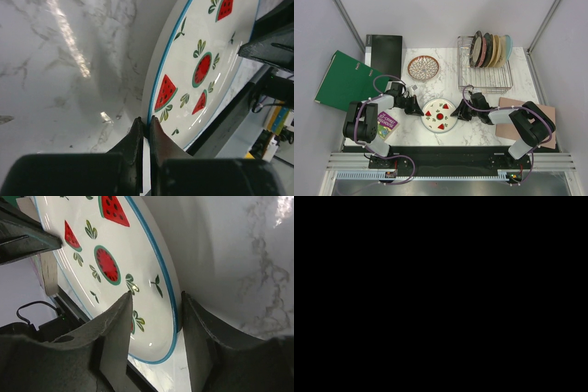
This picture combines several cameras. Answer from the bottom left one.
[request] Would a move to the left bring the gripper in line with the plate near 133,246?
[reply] yes
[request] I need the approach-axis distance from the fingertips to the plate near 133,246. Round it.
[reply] Close to 3 cm.
